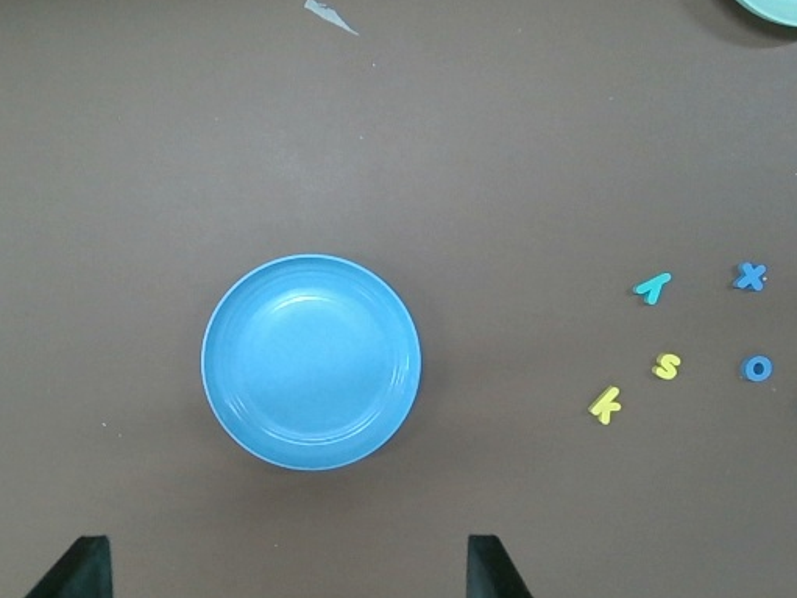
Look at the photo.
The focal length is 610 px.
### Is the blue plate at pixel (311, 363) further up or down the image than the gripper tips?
up

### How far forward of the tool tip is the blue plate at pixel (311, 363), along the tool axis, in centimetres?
39.8

